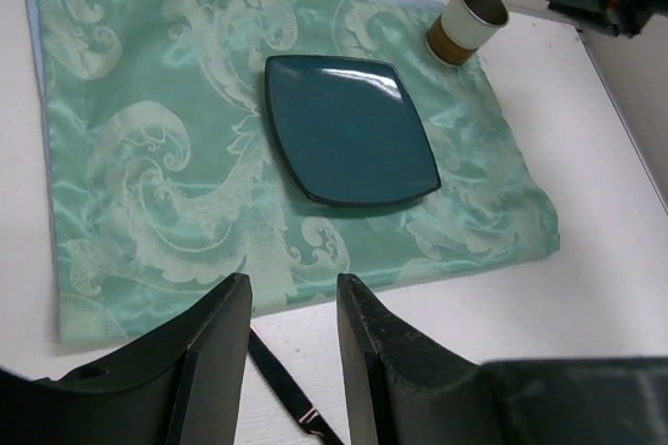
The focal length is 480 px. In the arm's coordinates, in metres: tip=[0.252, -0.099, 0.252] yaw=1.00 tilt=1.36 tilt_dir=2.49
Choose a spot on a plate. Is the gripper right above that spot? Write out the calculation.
Plate: pixel (349, 127)
Where the gripper would land: (181, 387)
Gap right in the picture ≈ 0.140 m
Gap up in the picture ≈ 0.268 m
Picture right, in the arm's axes = (cos(yaw), sin(yaw)) = (cos(1.00), sin(1.00)) = (0.540, 0.841)
Picture up, in the arm's axes = (-sin(yaw), cos(yaw)) = (-0.841, 0.540)
Move = gap right × picture right + gap up × picture up = 0.140 × (0.540, 0.841) + 0.268 × (-0.841, 0.540) = (-0.150, 0.262) m
Target = tip + move = (0.252, -0.099) + (-0.150, 0.262) = (0.102, 0.163) m
Distance to move = √((-0.150)² + 0.262²) = 0.302 m
Lined up (within 0.02 m)? 0.302 ≥ 0.02, so no
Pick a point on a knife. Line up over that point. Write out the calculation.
Knife: pixel (306, 412)
Where the gripper would land: (181, 387)
Gap right in the picture ≈ 0.102 m
Gap up in the picture ≈ -0.014 m
Picture right, in the arm's axes = (cos(yaw), sin(yaw)) = (cos(1.00), sin(1.00)) = (0.540, 0.841)
Picture up, in the arm's axes = (-sin(yaw), cos(yaw)) = (-0.841, 0.540)
Move = gap right × picture right + gap up × picture up = 0.102 × (0.540, 0.841) + (-0.014) × (-0.841, 0.540) = (0.067, 0.078) m
Target = tip + move = (0.252, -0.099) + (0.067, 0.078) = (0.319, -0.021) m
Distance to move = √(0.067² + 0.078²) = 0.103 m
Lined up before moving (within 0.02 m)? 0.103 ≥ 0.02, so no
